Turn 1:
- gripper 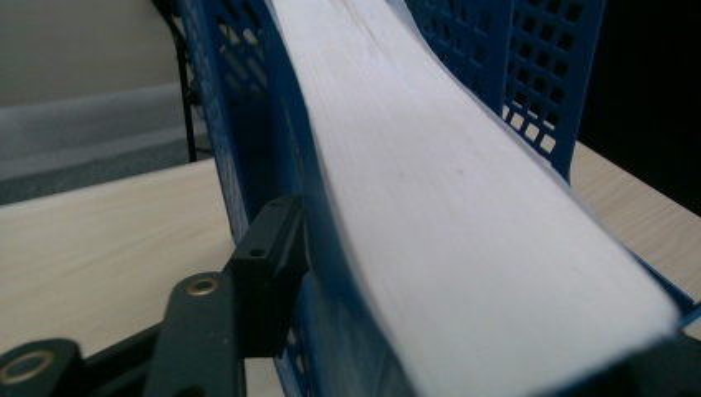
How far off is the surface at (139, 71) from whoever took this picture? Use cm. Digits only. 136.5
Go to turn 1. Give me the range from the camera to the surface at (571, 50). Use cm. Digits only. 25.8
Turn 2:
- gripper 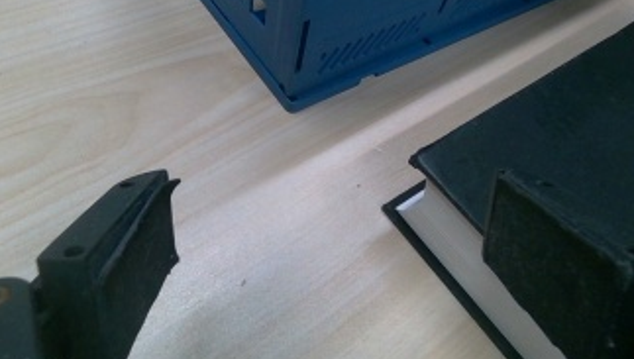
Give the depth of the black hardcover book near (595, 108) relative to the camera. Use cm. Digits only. 16.5
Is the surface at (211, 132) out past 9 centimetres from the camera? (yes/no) Yes
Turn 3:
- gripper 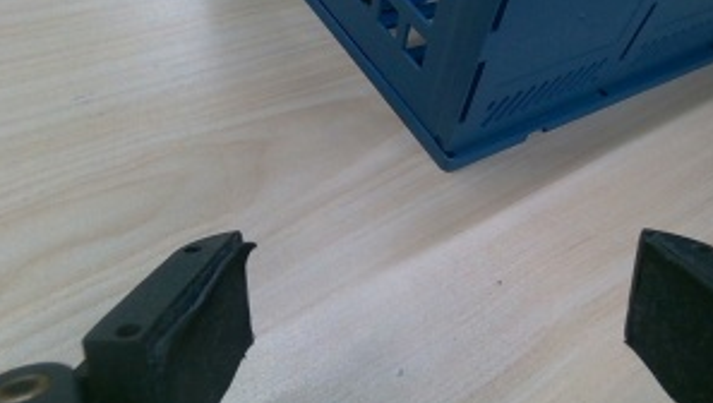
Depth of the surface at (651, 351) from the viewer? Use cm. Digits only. 8.6
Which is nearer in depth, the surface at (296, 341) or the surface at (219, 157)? surface at (296, 341)
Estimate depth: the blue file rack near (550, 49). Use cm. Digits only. 16.9
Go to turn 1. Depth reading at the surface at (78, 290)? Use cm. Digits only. 29.5
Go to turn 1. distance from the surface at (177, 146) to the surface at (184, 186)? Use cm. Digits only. 131.8
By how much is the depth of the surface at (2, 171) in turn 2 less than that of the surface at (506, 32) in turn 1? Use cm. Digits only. 6.0
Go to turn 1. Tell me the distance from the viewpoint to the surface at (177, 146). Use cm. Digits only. 156.2
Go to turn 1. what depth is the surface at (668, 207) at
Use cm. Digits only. 43.6
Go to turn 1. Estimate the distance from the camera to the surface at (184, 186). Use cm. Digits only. 39.5
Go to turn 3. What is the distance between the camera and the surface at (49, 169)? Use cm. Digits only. 17.2
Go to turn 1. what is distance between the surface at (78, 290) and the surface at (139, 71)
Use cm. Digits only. 134.3
